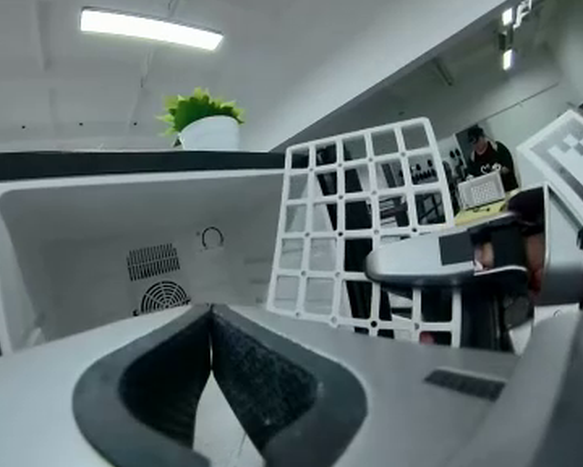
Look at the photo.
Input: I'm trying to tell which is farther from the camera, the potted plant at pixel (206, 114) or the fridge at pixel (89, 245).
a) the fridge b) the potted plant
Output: b
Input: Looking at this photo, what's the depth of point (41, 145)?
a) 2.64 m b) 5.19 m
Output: a
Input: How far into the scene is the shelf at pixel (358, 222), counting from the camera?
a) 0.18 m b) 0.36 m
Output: b
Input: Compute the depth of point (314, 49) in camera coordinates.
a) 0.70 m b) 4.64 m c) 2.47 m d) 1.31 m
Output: c
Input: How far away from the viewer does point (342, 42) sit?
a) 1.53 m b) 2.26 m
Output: b
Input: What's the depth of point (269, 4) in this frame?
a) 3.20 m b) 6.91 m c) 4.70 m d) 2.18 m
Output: d
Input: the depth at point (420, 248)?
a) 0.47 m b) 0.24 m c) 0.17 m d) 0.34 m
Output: c
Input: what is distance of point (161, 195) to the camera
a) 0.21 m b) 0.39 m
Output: a
